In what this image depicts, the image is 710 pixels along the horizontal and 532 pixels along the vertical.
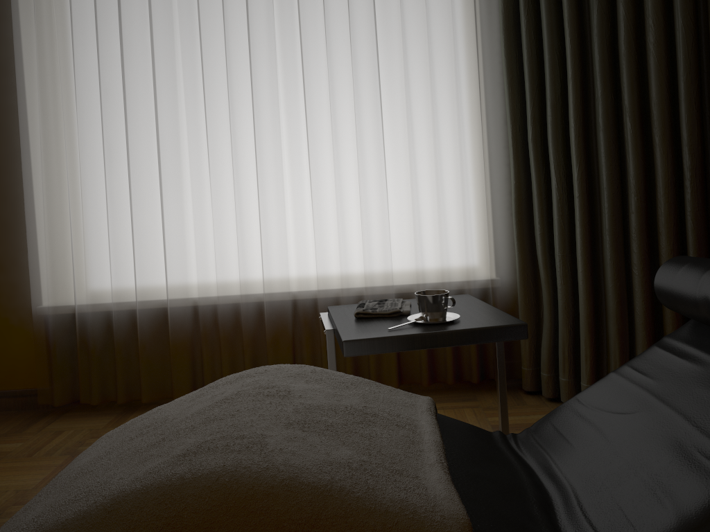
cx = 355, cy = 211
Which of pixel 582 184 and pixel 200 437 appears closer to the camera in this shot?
pixel 200 437

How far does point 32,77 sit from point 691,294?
268 centimetres

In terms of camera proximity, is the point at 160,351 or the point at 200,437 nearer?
the point at 200,437

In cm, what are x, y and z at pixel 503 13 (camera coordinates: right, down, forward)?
(61, -81, 251)

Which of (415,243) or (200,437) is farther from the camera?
(415,243)

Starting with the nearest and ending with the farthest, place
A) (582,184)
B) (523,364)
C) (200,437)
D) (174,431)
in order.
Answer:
1. (200,437)
2. (174,431)
3. (582,184)
4. (523,364)

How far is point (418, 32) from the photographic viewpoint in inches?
105

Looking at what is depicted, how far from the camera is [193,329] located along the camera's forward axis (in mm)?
2740

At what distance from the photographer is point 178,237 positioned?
106 inches

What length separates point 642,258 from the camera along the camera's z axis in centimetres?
217

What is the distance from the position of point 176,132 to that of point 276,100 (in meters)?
0.46

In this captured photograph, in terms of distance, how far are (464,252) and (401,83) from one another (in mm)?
787

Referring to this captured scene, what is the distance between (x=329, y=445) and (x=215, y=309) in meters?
1.82

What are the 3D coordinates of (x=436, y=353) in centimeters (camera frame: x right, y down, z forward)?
(36, 63, 271)

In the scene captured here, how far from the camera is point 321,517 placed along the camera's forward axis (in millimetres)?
846

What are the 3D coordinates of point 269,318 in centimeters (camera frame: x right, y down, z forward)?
(-37, 47, 267)

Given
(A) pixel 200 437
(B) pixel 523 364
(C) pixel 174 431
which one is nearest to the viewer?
(A) pixel 200 437

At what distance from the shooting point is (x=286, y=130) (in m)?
2.69

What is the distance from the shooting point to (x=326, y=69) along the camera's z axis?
2677mm

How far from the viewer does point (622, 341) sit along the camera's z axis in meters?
2.23

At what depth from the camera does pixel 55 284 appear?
107 inches

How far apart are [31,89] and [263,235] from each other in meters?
1.22

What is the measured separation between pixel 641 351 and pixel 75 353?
2.37 m
